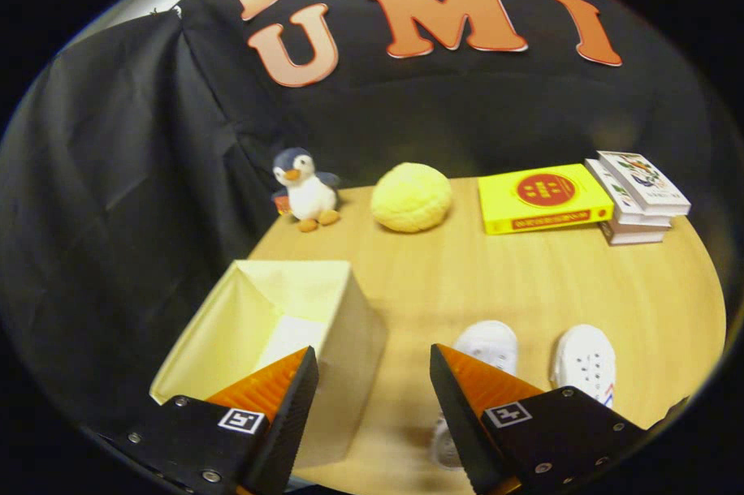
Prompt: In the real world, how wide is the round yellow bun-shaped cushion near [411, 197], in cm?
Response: Probably around 15.6 centimetres.

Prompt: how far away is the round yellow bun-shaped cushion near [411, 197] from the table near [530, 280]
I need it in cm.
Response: That's roughly 26.3 centimetres.

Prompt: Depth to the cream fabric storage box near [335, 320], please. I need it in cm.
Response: About 22.8 centimetres from the camera.

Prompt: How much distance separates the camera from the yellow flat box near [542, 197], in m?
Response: Its depth is about 0.417 metres.

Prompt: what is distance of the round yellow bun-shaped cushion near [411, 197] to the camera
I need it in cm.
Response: Approximately 47.1 centimetres.

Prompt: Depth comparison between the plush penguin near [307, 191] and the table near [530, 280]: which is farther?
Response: The plush penguin, by depth.

